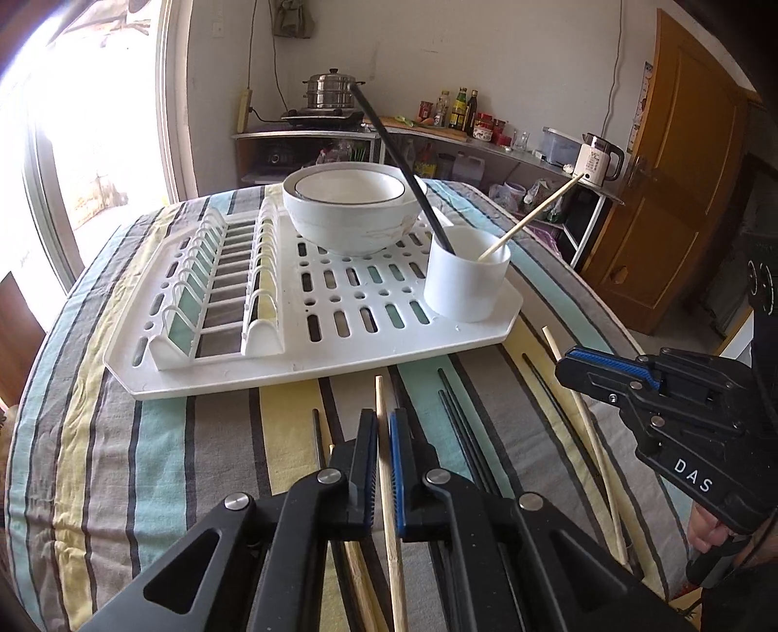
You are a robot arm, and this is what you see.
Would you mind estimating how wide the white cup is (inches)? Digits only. 2.5
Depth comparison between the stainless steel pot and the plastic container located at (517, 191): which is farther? plastic container
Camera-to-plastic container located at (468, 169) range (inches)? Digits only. 51.2
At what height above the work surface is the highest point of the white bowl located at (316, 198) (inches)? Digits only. 3.0
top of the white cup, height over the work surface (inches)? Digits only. 2.7
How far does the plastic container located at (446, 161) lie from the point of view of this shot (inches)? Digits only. 52.1
